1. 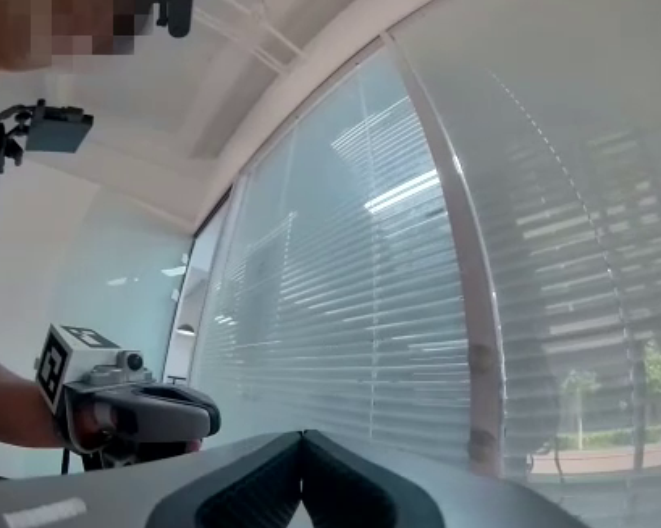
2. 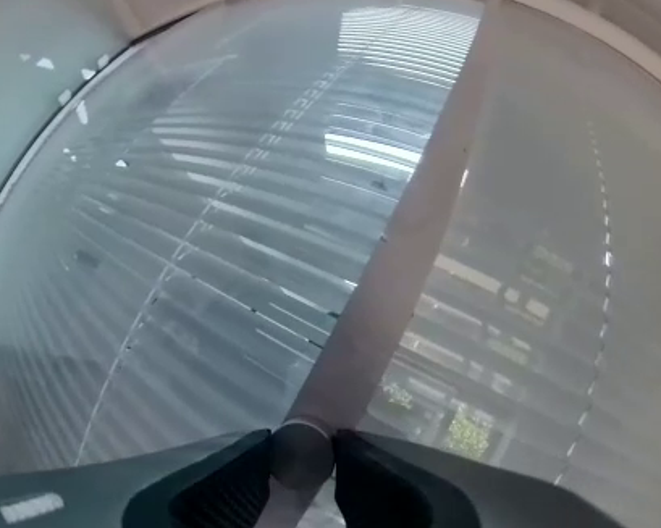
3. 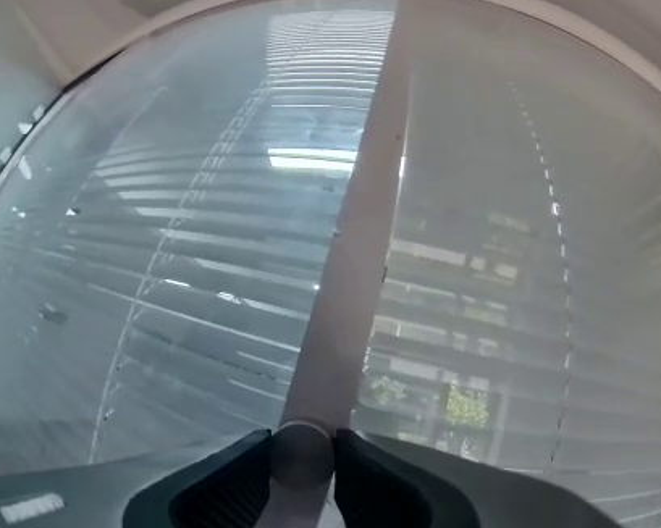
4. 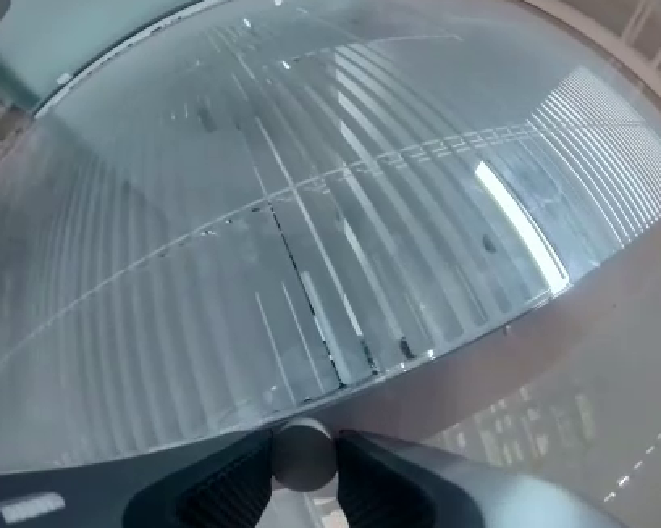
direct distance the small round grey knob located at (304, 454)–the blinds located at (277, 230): 0.14 m
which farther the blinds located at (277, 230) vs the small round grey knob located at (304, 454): The blinds
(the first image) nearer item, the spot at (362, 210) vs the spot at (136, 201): The spot at (362, 210)
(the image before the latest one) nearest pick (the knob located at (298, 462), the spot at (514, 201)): The knob located at (298, 462)
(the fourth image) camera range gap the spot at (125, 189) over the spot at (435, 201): 0.03 m
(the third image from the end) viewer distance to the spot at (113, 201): 0.23 m
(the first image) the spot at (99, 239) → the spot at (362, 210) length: 1.73 m
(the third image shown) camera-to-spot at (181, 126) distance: 0.27 m
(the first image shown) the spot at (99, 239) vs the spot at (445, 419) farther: The spot at (99, 239)
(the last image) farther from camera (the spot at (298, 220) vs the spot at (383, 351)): The spot at (298, 220)
